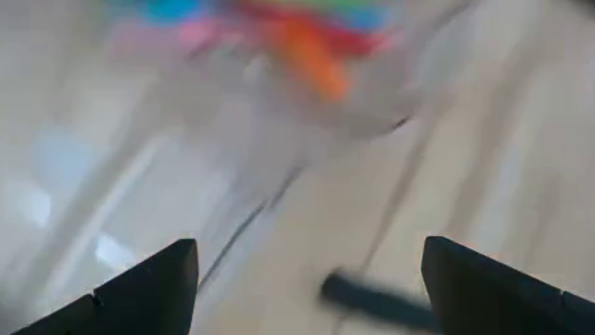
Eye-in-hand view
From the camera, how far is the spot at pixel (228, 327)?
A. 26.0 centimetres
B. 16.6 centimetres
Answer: A. 26.0 centimetres
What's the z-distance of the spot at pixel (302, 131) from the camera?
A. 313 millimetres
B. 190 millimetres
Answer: A. 313 millimetres
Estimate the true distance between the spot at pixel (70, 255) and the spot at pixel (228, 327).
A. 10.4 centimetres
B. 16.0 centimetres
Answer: A. 10.4 centimetres
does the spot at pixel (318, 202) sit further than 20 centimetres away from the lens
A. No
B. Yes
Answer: B. Yes
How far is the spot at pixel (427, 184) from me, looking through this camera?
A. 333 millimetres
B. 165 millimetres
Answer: A. 333 millimetres
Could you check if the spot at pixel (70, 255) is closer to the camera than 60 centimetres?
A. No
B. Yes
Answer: B. Yes
